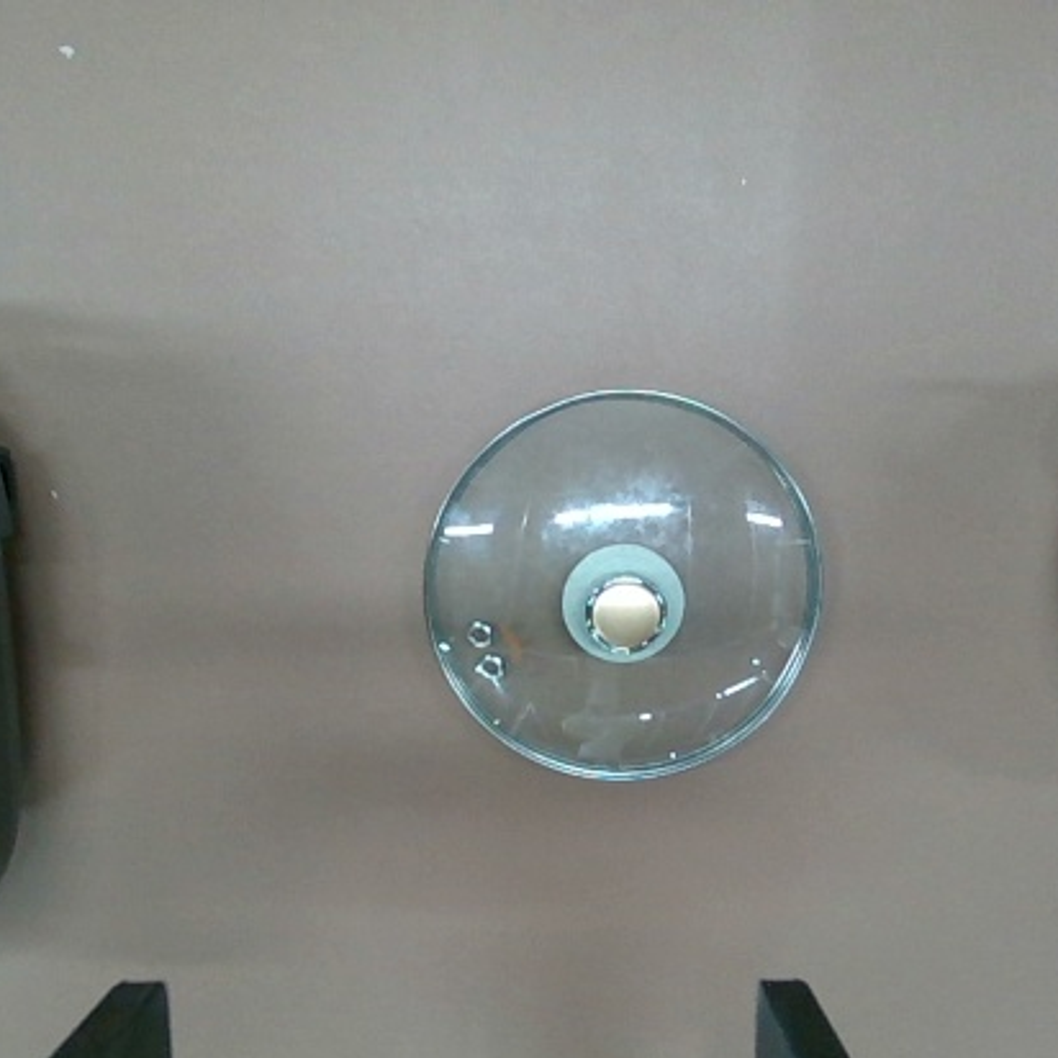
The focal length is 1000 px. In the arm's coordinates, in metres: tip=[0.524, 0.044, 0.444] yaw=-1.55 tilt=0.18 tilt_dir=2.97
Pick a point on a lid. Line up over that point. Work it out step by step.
Lid: at (620, 571)
Spot straight below the gripper: (536, 537)
Gap right in the image ≈ 0.048 m
Gap up in the image ≈ -0.013 m
Image right, in the arm's axes = (cos(yaw), sin(yaw)) = (cos(-1.55), sin(-1.55)) = (0.021, -1.000)
Image up, in the arm's axes = (-sin(yaw), cos(yaw)) = (1.000, 0.021)
Move = gap right · image right + gap up · image up = 0.048 · (0.021, -1.000) + (-0.013) · (1.000, 0.021) = (-0.012, -0.048) m
New position = tip + move = (0.524, 0.044) + (-0.012, -0.048) = (0.512, -0.004) m
Length of the move = √((-0.012)² + (-0.048)²) = 0.049 m
Lined up already (within 0.02 m)? 0.049 ≥ 0.02, so no
